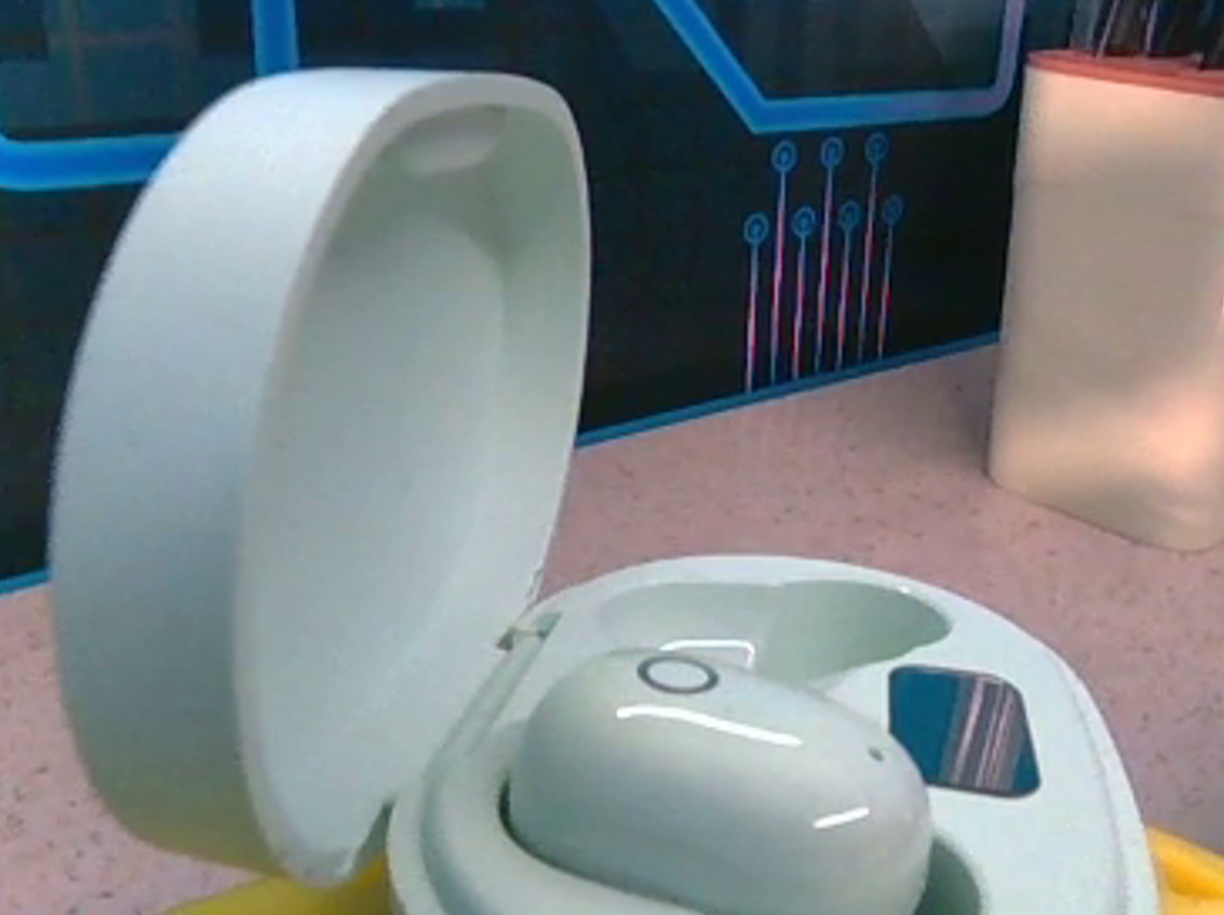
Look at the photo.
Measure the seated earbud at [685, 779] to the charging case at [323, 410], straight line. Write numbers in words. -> three centimetres
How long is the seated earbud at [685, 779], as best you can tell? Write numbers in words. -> two centimetres
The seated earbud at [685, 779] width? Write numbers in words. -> one centimetre
